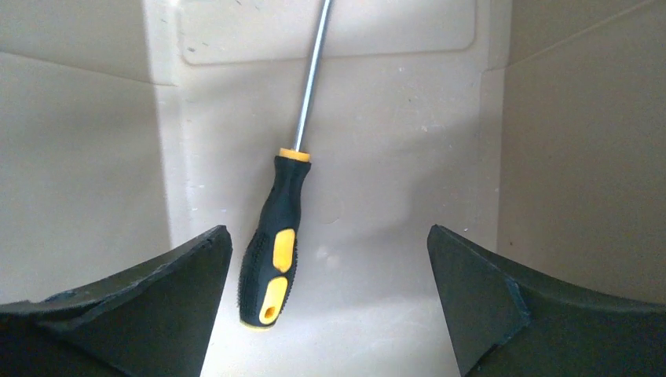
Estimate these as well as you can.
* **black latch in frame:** false
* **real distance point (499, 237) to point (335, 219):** 9 centimetres
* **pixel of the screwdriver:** (273, 243)
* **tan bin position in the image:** (408, 181)
